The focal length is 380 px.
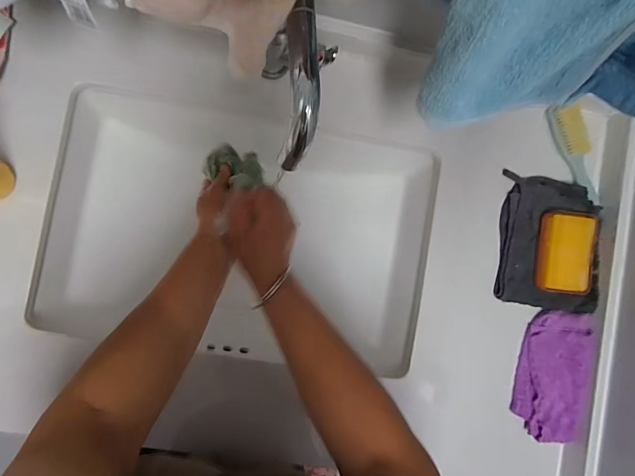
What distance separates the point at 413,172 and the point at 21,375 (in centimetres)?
75.7

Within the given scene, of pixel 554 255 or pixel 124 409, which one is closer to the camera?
pixel 124 409

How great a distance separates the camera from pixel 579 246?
1.903ft

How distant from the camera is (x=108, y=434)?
11.84 inches

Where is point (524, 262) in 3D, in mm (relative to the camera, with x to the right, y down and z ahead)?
(297, 35, 583)

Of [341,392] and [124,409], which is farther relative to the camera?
[341,392]

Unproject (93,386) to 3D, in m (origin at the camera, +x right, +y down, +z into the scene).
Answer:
(-0.191, 0.126, 0.306)

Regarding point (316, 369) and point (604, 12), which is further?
point (316, 369)

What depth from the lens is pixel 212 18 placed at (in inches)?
12.46

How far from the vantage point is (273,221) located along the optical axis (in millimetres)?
418

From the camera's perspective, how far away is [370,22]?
0.50m

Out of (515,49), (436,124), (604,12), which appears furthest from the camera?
(436,124)

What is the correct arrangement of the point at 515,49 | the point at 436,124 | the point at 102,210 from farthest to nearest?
1. the point at 102,210
2. the point at 436,124
3. the point at 515,49

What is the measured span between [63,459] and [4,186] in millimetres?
338

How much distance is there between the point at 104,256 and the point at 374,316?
0.45 m

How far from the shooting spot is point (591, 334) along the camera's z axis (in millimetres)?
580

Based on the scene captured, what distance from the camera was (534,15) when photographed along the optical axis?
0.28 metres

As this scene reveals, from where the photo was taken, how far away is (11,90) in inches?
18.59

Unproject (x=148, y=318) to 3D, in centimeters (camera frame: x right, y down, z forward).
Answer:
(-16.5, 7.9, 35.5)

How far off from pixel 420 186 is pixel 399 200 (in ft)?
0.12

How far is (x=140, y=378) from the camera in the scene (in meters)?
0.33

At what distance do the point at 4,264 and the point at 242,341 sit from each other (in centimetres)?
42.5

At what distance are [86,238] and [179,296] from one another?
0.954 ft
